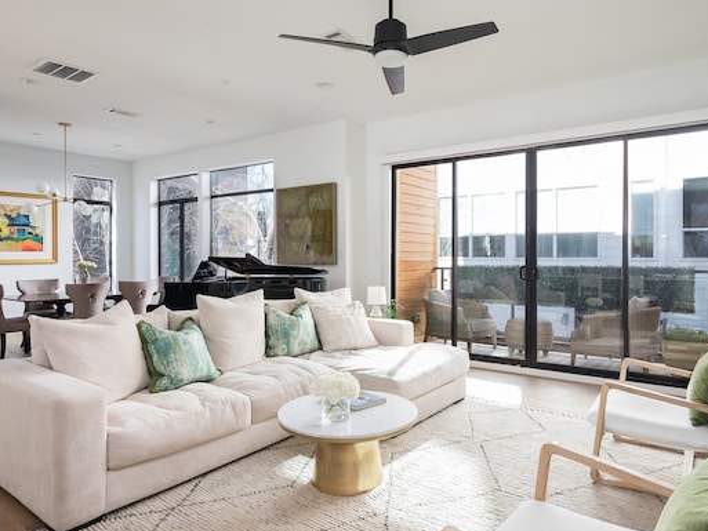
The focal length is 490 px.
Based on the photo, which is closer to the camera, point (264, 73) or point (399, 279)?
point (264, 73)

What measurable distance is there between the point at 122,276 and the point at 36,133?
2962 millimetres

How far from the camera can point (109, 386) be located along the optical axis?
279 cm

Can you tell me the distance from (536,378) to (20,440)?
433cm

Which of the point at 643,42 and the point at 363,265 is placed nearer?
the point at 643,42

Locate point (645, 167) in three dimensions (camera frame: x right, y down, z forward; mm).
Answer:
(2785, -936, 4486)

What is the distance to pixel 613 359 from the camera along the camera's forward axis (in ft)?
15.4

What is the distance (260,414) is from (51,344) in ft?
3.90

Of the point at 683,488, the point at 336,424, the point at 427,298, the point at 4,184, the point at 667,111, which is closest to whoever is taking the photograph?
the point at 683,488

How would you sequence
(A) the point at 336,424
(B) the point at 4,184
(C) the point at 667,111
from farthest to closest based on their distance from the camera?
1. (B) the point at 4,184
2. (C) the point at 667,111
3. (A) the point at 336,424

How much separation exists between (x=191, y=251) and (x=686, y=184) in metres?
7.26

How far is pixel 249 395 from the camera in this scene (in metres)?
3.01

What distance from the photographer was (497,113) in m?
5.28

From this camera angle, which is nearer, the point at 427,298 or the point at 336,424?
the point at 336,424

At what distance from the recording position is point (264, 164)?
7.49m

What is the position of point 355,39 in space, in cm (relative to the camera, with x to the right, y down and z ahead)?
(2, -178, 384)

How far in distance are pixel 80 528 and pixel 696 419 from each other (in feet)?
9.76

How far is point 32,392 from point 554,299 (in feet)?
14.7

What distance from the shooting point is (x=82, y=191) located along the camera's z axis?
888 centimetres

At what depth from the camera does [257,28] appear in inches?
146

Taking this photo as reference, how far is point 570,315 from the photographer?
16.1 feet

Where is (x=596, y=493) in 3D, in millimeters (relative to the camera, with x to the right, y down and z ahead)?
(1284, 1203, 2509)

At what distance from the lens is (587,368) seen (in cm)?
481
